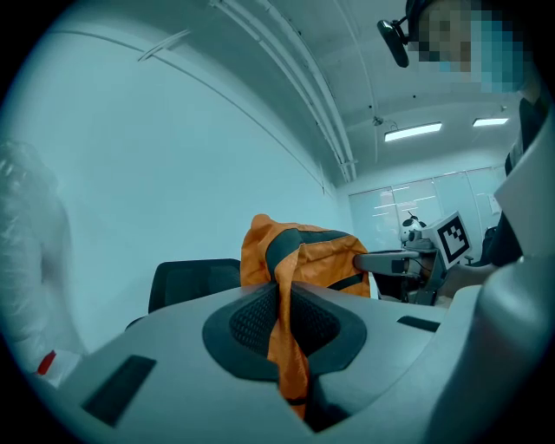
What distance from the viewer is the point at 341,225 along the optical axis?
9.751ft

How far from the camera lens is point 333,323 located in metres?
0.055

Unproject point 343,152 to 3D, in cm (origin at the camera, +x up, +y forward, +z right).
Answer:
(125.5, 213.8, 122.5)

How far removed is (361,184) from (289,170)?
2600 millimetres

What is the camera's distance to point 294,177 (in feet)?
4.350

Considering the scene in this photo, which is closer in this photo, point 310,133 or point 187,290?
point 187,290

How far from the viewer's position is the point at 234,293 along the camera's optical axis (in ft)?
0.267

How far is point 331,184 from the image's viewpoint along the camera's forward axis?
288.7 cm

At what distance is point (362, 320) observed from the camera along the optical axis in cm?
4.9

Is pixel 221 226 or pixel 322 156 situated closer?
pixel 221 226

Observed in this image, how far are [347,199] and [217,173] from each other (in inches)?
126.51

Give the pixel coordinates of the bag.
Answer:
(303,256)

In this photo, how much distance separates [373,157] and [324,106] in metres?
2.286

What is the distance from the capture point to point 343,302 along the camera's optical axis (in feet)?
0.227

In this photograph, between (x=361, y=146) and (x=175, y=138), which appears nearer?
(x=175, y=138)

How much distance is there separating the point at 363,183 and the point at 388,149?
3.569ft

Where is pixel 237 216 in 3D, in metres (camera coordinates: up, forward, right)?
(0.016, 0.669, -0.214)

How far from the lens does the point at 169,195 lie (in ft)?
1.353
